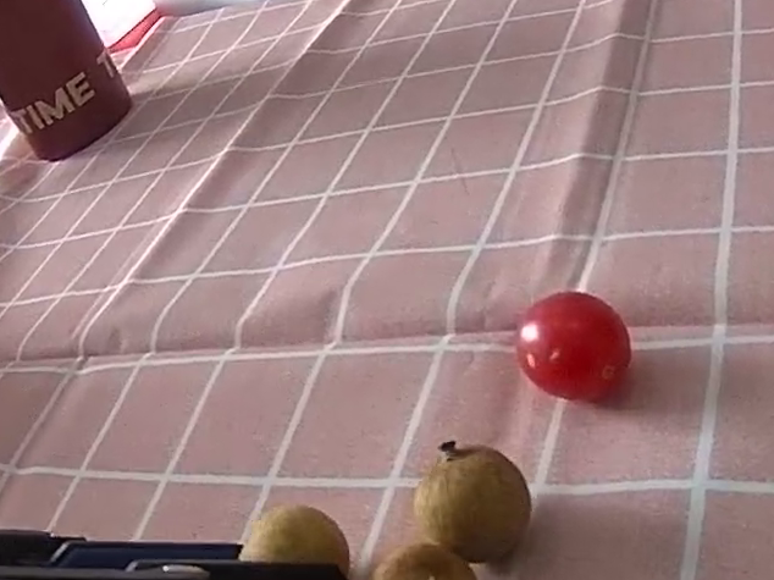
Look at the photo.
[request] Estimate the yellow fruit at pixel [475, 503]'s real width, not how big it looks in the image. Report lengths in millimetres. A rough figure will do.
[reply] 23
